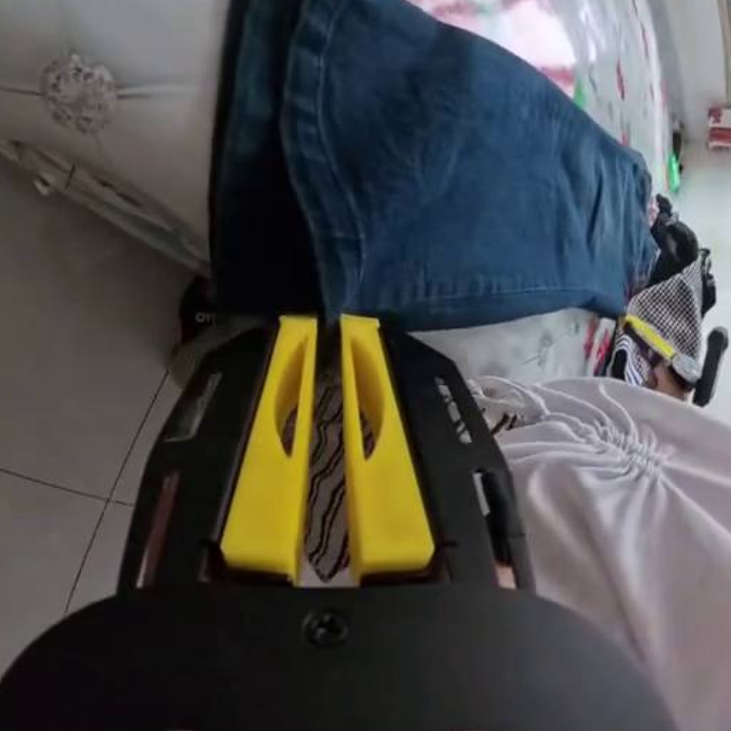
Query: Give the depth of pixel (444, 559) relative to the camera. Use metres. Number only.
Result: 0.066
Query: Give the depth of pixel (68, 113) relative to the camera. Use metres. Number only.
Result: 0.119
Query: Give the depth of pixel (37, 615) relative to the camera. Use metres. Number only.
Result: 0.821
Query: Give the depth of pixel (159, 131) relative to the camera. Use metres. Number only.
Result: 0.140
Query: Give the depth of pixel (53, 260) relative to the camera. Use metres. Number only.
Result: 0.705
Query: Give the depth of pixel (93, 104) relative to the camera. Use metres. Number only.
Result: 0.120
